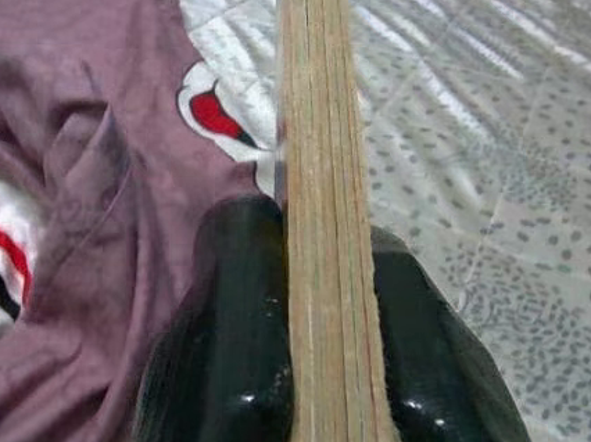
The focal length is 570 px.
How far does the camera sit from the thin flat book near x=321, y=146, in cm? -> 7.7 centimeters.
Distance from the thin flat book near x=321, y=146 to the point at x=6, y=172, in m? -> 0.203 meters.
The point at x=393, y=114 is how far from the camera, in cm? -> 40.2 centimeters.
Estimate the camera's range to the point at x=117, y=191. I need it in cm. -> 17.7 centimeters.
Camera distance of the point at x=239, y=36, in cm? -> 47.7 centimeters.
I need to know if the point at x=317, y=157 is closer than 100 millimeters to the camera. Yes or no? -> Yes.
